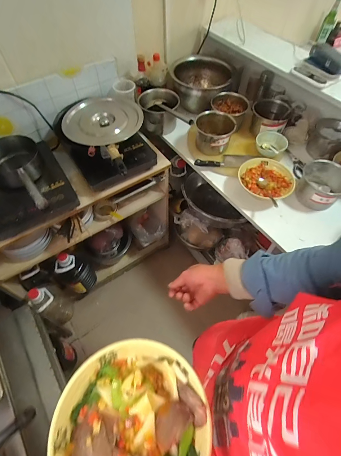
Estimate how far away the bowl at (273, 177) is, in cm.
89.5
